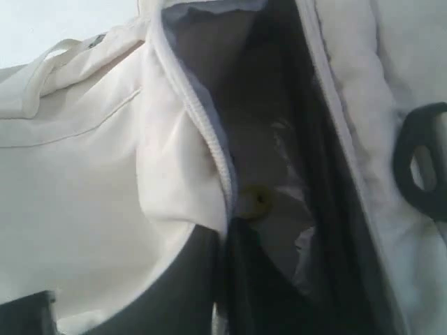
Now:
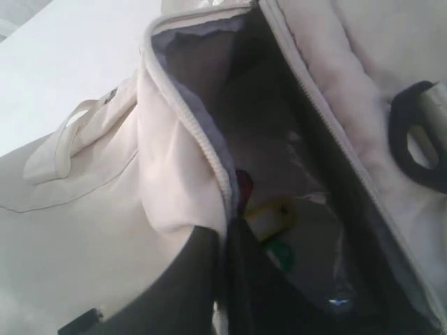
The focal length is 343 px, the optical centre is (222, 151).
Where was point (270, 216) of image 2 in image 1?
[246, 200]
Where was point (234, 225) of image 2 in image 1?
on the gripper
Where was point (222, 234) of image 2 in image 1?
on the gripper
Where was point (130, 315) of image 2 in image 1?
on the gripper
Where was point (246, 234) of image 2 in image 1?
on the gripper
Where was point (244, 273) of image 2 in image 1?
on the gripper
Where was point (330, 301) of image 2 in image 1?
hidden
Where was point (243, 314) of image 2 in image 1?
on the gripper
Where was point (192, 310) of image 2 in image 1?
on the gripper
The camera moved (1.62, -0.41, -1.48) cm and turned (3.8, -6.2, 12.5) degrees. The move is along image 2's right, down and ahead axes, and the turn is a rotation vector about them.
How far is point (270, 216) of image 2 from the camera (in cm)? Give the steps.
In image 1: (246, 200)
Lens distortion: small
Without the rotation = (246, 200) rotated by (-3.8, 6.2, -12.5) degrees = (297, 214)
Shift in x = 297 - 270 = 27 px
Pixels from centre = 297 - 222 = 75 px
Depth = (focal length × move right - pixels from centre × move ahead) / shift = (343 × 1.62 - 75 × (-1.48)) / 27 = (555.66 - (-111)) / 27 = 666.66 / 27 = 24.7 cm
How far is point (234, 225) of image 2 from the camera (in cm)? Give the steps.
In image 1: it moves with the camera, so can't triangulate
Depth by eye ≈ 10.8 cm
